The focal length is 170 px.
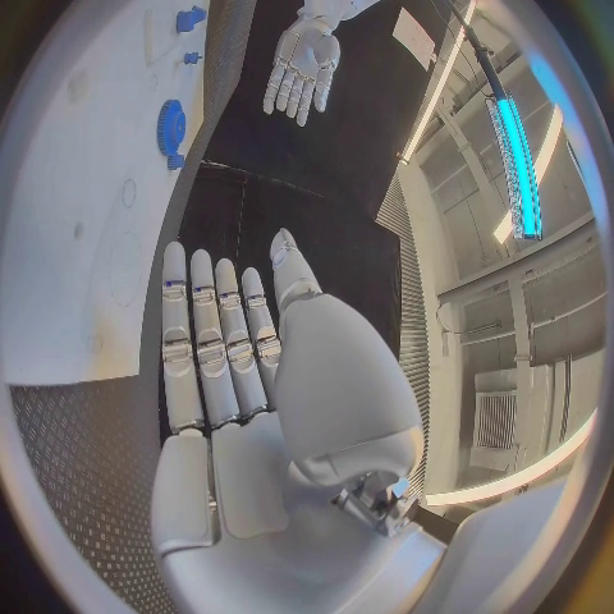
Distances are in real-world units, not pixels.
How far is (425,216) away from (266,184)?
7.123ft

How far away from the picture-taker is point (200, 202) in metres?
0.750

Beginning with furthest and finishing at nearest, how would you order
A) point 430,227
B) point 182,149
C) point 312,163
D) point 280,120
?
point 430,227
point 312,163
point 280,120
point 182,149

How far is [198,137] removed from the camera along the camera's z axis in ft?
0.814

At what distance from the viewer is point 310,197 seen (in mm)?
919

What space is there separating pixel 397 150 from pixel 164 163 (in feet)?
4.065

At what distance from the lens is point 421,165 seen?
7.589ft

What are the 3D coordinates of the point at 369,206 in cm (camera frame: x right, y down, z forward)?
(50.0, -58.7, 112.9)

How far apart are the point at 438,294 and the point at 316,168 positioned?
1.761 metres

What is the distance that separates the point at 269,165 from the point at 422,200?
2316 mm

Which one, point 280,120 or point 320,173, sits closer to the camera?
point 280,120

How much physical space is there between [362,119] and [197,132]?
949mm

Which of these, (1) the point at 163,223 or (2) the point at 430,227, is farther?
(2) the point at 430,227

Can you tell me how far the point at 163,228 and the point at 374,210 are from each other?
1.307m

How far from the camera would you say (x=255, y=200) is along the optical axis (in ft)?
2.916

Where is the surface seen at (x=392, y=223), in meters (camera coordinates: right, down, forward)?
(0.913, -0.667, 1.511)

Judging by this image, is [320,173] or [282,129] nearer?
[282,129]

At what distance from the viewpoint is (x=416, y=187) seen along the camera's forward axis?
78.10 inches

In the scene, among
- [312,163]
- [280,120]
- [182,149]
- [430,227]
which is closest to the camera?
[182,149]

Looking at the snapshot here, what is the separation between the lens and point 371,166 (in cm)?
92.4

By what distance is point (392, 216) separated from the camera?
5.046 ft

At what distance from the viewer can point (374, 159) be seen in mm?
890

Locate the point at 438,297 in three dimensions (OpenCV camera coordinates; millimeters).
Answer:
(1596, -84, 1633)
